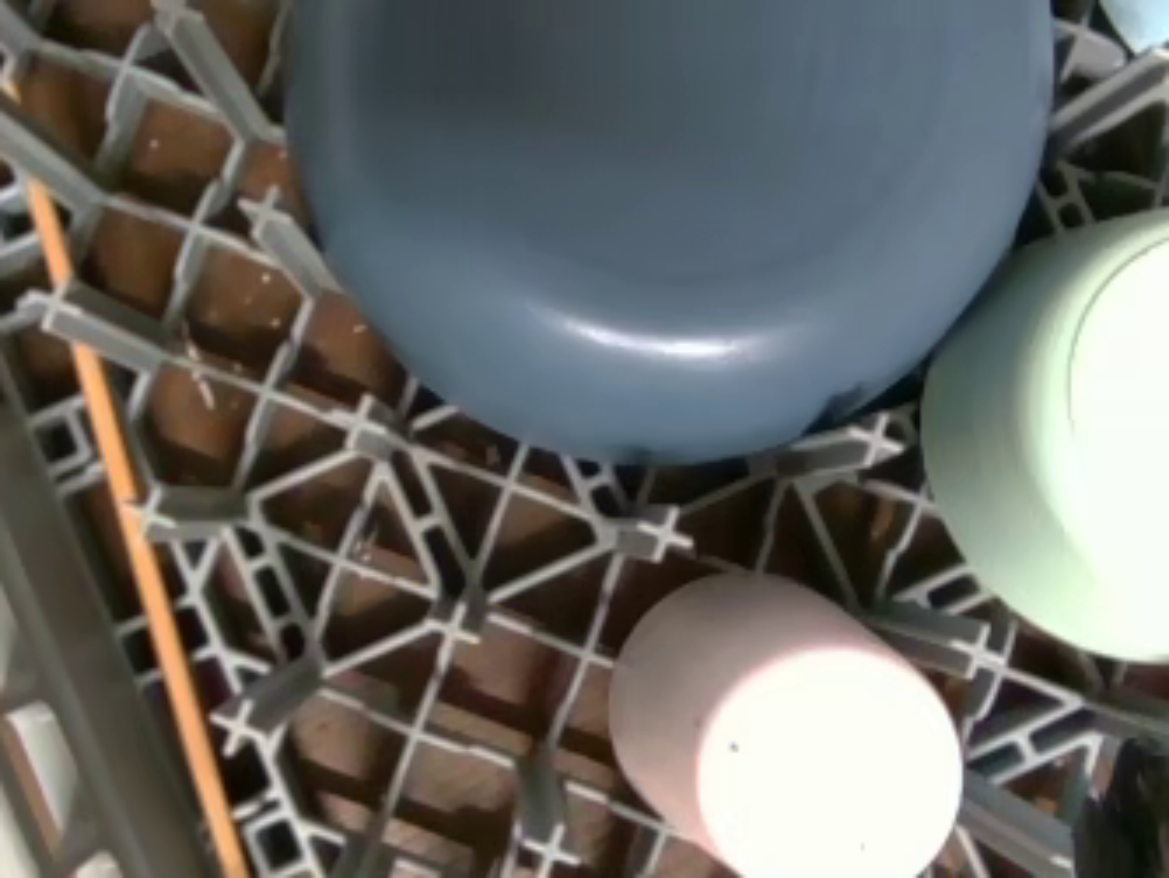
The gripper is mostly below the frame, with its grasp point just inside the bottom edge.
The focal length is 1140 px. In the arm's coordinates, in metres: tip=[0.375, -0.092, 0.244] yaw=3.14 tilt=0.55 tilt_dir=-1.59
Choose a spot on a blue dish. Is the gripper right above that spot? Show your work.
Blue dish: at (670, 96)
Spot straight below the gripper: (509, 643)
Error right in the picture ≈ 0.035 m
Error up in the picture ≈ 0.127 m
Picture right, in the arm's axes = (cos(yaw), sin(yaw)) = (cos(3.14), sin(3.14)) = (-1.000, 0.002)
Picture up, in the arm's axes = (-sin(yaw), cos(yaw)) = (-0.002, -1.000)
Move = error right × picture right + error up × picture up = 0.035 × (-1.000, 0.002) + 0.127 × (-0.002, -1.000) = (-0.035, -0.127) m
New position = tip + move = (0.375, -0.092) + (-0.035, -0.127) = (0.340, -0.219) m
Length of the move = √((-0.035)² + (-0.127)²) = 0.132 m
Lined up (within 0.02 m)? 0.132 ≥ 0.02, so no
